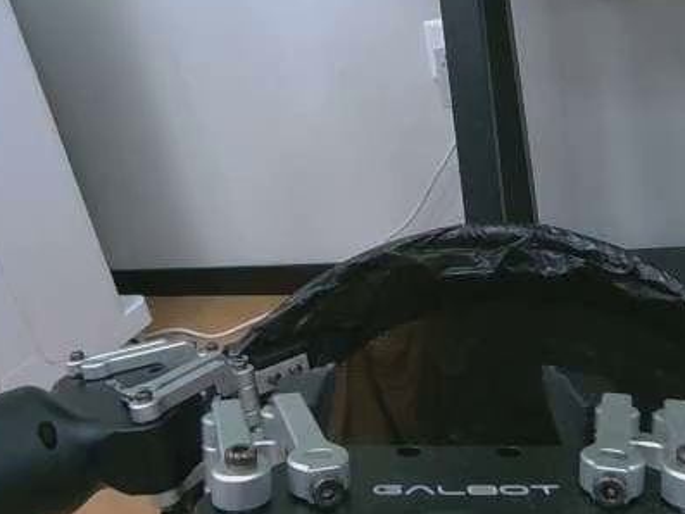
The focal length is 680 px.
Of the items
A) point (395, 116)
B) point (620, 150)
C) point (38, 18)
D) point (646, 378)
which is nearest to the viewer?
point (646, 378)

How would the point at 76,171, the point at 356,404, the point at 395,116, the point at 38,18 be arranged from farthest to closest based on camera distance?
the point at 76,171
the point at 38,18
the point at 395,116
the point at 356,404

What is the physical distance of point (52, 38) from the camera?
1.233 m

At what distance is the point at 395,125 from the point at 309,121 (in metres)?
0.148

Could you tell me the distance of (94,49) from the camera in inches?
47.48

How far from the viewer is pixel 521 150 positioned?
2.705ft

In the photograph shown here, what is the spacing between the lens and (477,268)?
0.294 m

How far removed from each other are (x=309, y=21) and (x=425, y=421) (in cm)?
80.6

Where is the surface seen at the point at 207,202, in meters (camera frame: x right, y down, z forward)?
(-0.241, -0.099, 1.251)

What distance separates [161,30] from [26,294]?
1.579 feet

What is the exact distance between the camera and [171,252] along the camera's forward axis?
133.9 cm

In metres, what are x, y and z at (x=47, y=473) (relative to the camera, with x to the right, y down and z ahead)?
(-0.098, 0.073, 0.239)

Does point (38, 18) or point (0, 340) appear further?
point (38, 18)

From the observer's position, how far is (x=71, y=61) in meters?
1.238

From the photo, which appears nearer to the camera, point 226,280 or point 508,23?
point 508,23

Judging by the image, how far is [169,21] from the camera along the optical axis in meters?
1.119

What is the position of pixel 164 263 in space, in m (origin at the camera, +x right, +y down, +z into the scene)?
(-0.343, 0.011, 1.359)

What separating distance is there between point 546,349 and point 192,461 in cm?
16.6

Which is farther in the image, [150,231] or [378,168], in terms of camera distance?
[150,231]

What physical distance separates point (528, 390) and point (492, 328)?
1.46 inches

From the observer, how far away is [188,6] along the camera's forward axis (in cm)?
109.1

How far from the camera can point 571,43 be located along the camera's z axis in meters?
0.867

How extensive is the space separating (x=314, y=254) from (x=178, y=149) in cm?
30.6
